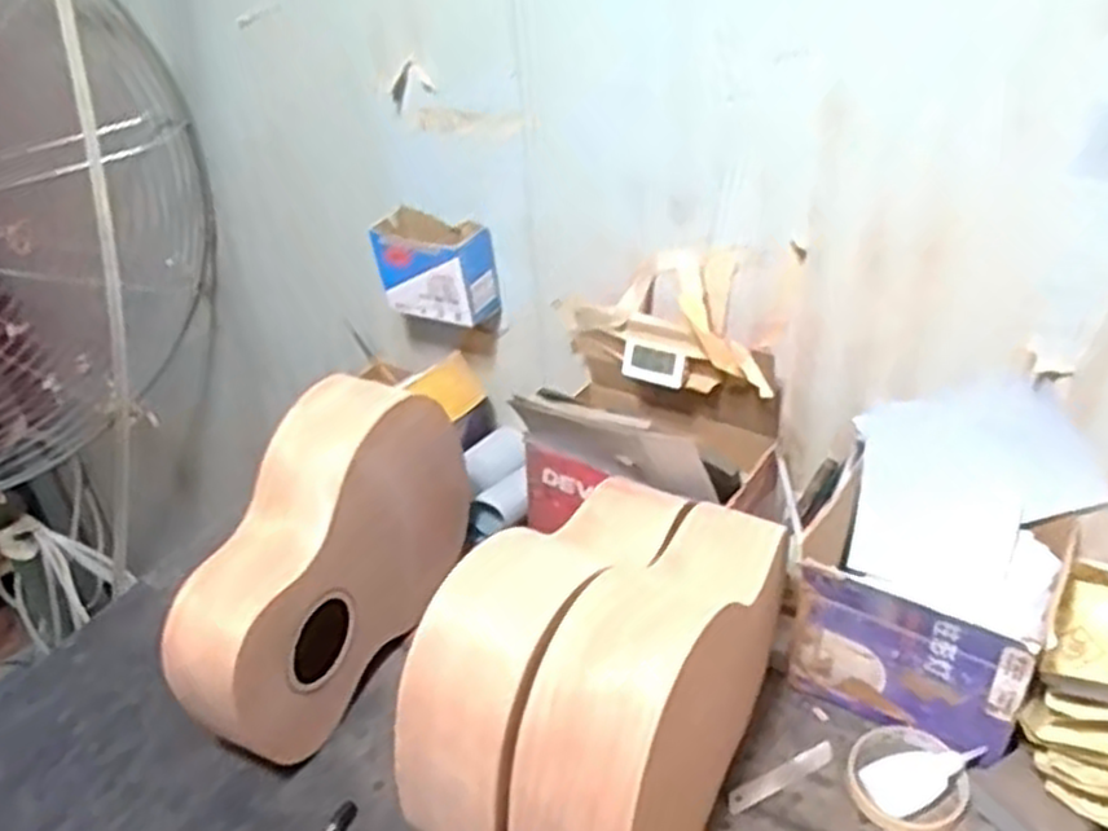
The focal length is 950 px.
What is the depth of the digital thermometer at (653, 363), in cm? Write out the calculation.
Edge pixels: (623, 355), (684, 372)
True size ≈ 5.6 cm
Size in the image = √((684 − 623)² + (372 − 355)²) = 63 px
Depth = focal length × true size / size in the image = 950 × 5.6 / 63 = 84.4 cm
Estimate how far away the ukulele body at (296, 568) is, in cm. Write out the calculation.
Edge pixels: (426, 396), (221, 737)
True size ≈ 32.6 cm
Size in the image = √((426 − 221)² + (737 − 396)²) = 398 px
Depth = focal length × true size / size in the image = 950 × 32.6 / 398 = 77.8 cm
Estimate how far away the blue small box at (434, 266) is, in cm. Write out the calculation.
Edge pixels: (375, 263), (495, 263)
True size ≈ 11.8 cm
Size in the image = 495 − 375 = 120 px
Depth = focal length × true size / size in the image = 950 × 11.8 / 120 = 93.4 cm
